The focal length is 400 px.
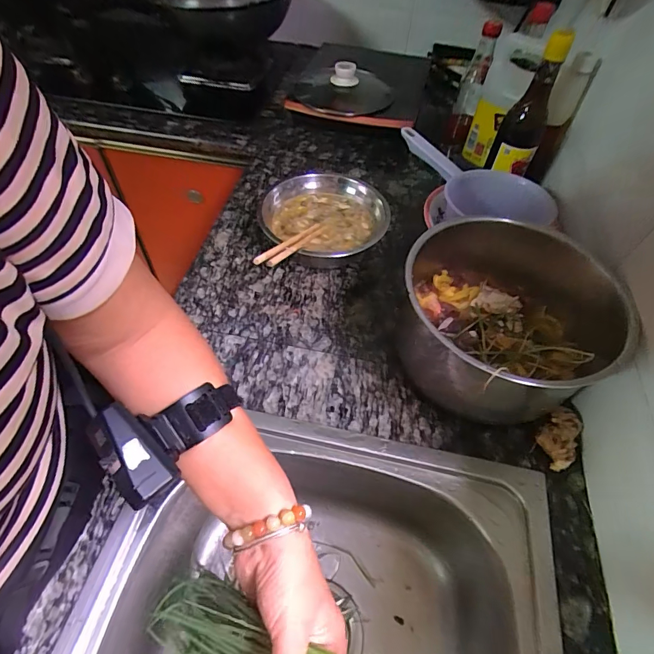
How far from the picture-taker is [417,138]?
2.045 feet

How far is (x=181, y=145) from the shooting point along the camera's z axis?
798mm

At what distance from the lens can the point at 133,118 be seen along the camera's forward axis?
2.563 feet

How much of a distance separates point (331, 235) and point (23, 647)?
0.550 meters

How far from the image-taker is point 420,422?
0.469 meters

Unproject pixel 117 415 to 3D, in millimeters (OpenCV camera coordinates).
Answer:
(-145, 61, 276)

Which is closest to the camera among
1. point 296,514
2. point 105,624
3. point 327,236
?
point 296,514

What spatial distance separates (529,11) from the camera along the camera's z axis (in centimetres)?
62.1

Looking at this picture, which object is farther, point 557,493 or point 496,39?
point 496,39

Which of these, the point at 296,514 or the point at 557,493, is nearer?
the point at 296,514

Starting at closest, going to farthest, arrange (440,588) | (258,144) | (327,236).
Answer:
(440,588) → (327,236) → (258,144)

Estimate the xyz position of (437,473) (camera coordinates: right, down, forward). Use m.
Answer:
(0.120, 0.159, 0.432)

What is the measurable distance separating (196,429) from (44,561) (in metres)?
0.172

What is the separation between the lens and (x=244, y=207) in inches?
26.92

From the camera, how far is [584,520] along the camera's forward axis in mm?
415

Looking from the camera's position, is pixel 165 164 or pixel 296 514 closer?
pixel 296 514

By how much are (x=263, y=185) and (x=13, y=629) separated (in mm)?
649

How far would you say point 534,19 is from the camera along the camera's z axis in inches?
24.96

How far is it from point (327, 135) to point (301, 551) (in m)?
0.752

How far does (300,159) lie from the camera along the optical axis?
0.765 meters

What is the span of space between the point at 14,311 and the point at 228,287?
1.283 ft

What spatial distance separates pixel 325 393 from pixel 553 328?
29.9 cm

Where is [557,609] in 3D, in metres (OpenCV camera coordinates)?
(0.212, 0.259, 0.366)
